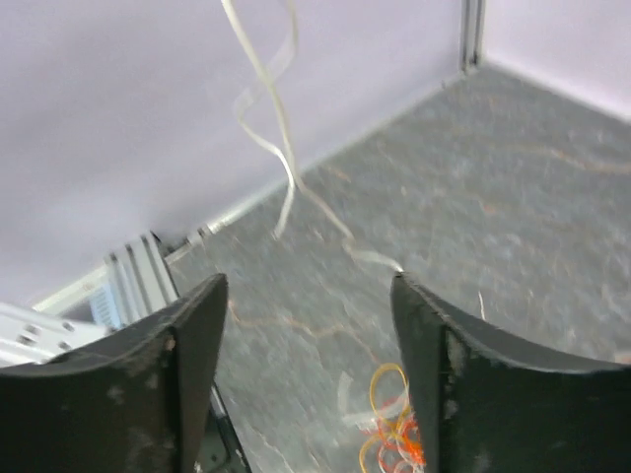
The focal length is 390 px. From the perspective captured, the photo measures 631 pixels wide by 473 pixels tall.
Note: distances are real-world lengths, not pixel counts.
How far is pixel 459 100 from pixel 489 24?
172 millimetres

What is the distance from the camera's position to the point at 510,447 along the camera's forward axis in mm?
66

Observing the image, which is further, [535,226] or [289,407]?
[535,226]

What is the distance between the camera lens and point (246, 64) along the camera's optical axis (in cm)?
57.8

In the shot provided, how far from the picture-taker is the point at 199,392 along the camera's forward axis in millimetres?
110

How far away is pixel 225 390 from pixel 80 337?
187 mm

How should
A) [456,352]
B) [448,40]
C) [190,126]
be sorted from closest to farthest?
[456,352]
[190,126]
[448,40]

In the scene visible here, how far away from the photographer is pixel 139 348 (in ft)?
0.265

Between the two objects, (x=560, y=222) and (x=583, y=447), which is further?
(x=560, y=222)

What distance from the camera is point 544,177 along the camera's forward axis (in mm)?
547

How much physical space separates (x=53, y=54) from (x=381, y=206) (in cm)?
46.5

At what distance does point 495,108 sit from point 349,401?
1.765ft

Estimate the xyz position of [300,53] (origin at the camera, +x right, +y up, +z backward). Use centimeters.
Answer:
(-2.2, 29.2, -61.1)

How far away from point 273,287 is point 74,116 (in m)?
0.349

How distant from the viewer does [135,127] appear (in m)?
0.551

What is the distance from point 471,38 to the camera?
755 mm

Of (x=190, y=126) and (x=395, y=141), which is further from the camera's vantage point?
(x=395, y=141)

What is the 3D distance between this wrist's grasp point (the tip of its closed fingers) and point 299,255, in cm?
42.1

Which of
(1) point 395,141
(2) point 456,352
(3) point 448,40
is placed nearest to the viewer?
(2) point 456,352

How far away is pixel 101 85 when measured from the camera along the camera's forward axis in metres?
0.496

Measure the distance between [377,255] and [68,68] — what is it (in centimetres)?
45.8

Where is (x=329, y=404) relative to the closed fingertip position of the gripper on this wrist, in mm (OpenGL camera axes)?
(20, -171, -284)

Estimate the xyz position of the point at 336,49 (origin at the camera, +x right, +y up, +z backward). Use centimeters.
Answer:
(3.8, 31.3, -64.0)

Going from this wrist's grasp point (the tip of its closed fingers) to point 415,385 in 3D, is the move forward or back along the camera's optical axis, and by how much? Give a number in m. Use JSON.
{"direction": "back", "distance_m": 0.033}

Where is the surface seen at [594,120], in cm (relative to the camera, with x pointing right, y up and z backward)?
(43.3, 18.0, -58.8)

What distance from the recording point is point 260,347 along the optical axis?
0.497m

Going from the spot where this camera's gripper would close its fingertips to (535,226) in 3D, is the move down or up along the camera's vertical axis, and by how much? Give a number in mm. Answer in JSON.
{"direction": "up", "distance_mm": 33}
